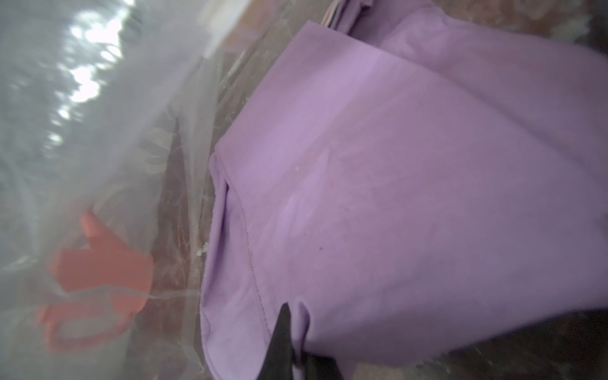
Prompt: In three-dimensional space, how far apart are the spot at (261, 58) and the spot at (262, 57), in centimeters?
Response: About 0.3 cm, straight-line.

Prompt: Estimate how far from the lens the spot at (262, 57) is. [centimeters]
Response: The spot at (262, 57) sits about 30.8 cm away.

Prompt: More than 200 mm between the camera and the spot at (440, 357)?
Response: no

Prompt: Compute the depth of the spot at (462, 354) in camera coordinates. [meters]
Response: The spot at (462, 354) sits about 0.105 m away.

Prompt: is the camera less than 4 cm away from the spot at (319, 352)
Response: no

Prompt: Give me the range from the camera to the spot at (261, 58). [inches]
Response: The spot at (261, 58) sits about 12.2 in away.

